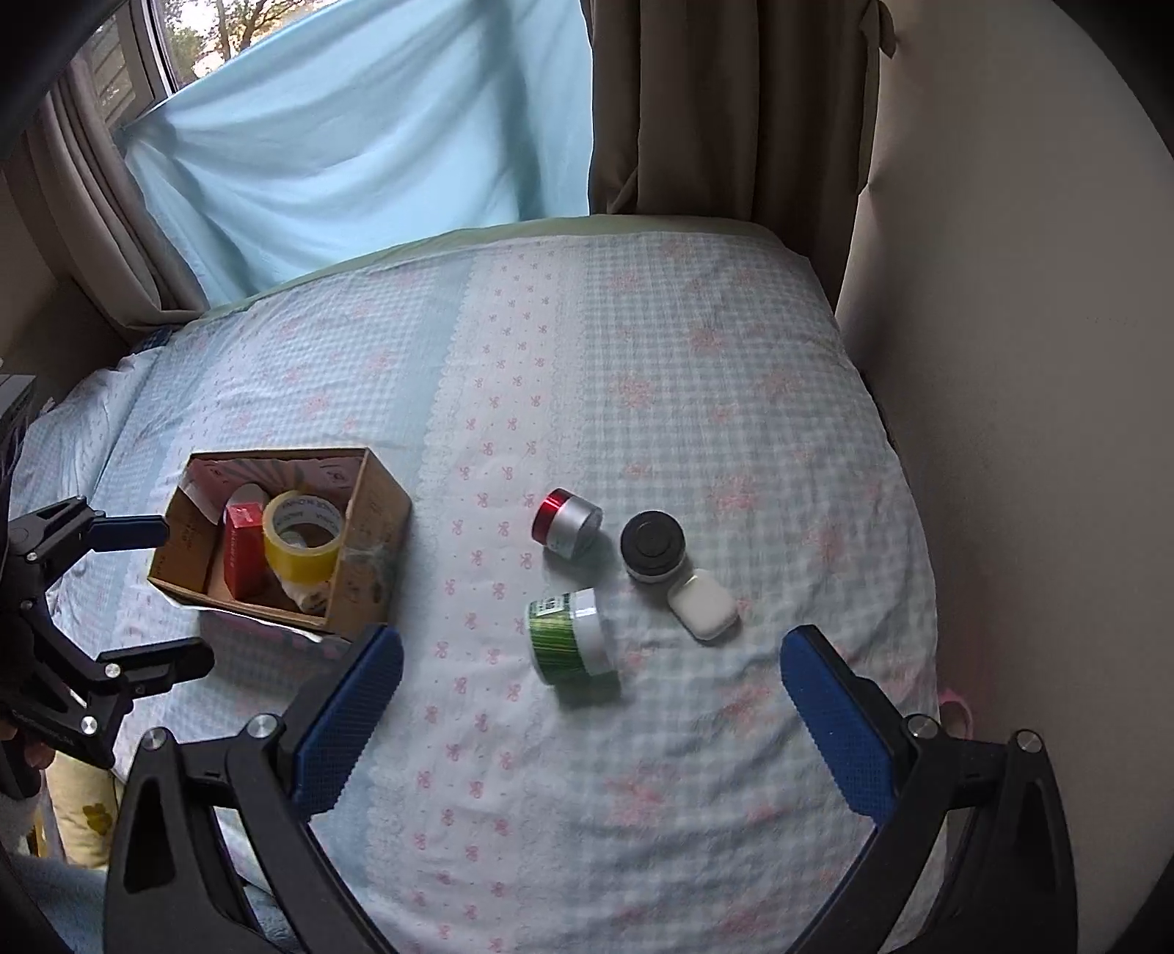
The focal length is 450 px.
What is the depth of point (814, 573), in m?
0.354
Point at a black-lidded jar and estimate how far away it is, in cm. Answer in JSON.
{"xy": [652, 547], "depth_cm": 35.0}
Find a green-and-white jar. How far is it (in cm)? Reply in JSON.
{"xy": [573, 646], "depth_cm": 30.5}
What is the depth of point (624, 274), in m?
0.572
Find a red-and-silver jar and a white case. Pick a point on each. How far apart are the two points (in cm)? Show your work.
Red-and-silver jar: at (569, 523), depth ≈ 36.3 cm
White case: at (702, 605), depth ≈ 34.7 cm
Gap in the image plane ≈ 12.6 cm
Depth gap = 36.3 − 34.7 = 1.6 cm
Total distance = √(gap in the image plane² + depth gap²) = √(12.6² + 1.6²) = 12.7 cm
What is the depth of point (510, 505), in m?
0.429
